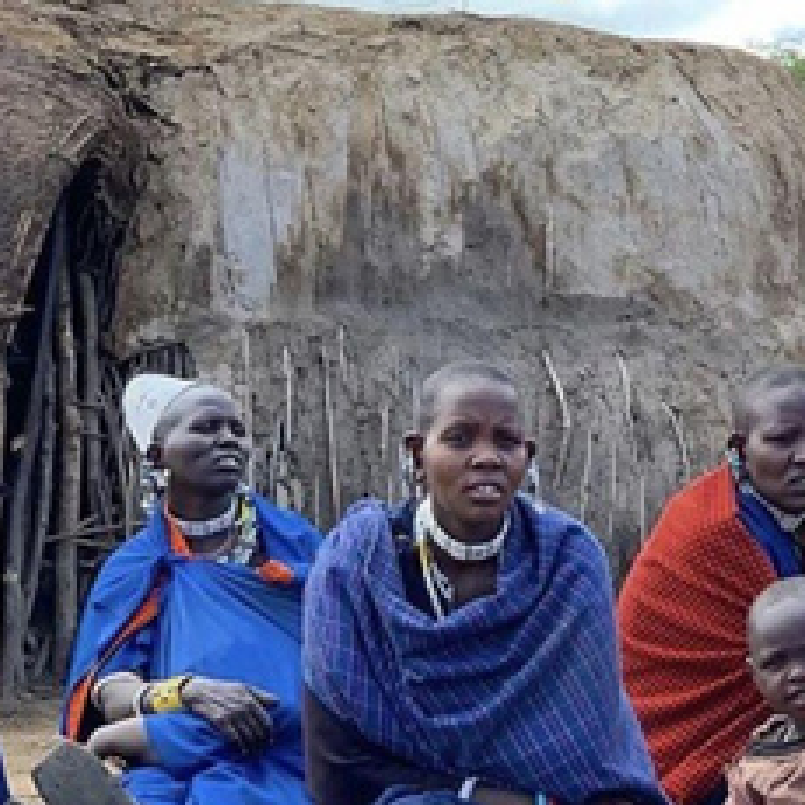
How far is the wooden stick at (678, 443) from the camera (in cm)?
1149.2
